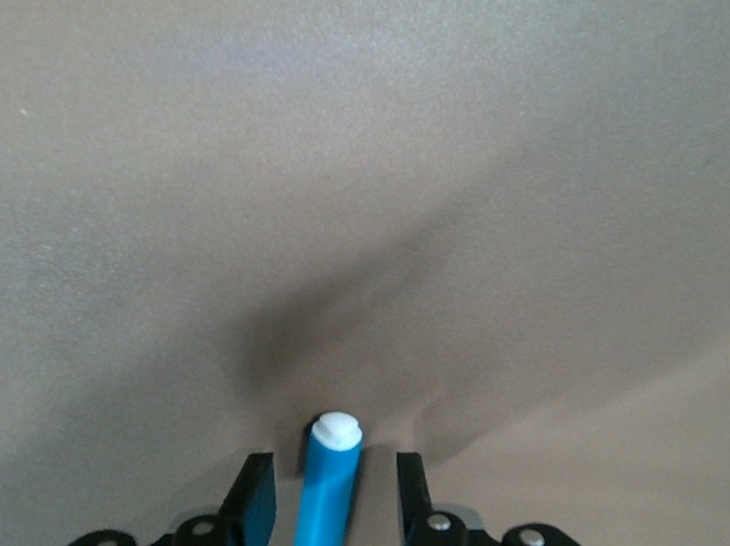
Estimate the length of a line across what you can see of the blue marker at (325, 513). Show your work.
Physical span ≈ 1.5 cm
Edge pixels: (300, 509), (346, 517)
Span in pixels = sqrt((346 - 300)^2 + (517 - 509)^2) = 47 px
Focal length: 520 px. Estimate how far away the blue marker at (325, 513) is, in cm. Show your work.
Depth = focal length * physical span / span in pixels = 520 * 1.5 / 47 = 16.6 cm
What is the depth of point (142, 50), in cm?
13.0
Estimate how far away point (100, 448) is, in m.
0.162
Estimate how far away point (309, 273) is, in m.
0.151
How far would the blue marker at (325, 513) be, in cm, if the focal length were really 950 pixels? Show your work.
Depth = focal length * physical span / span in pixels = 950 * 1.5 / 47 = 30.3 cm
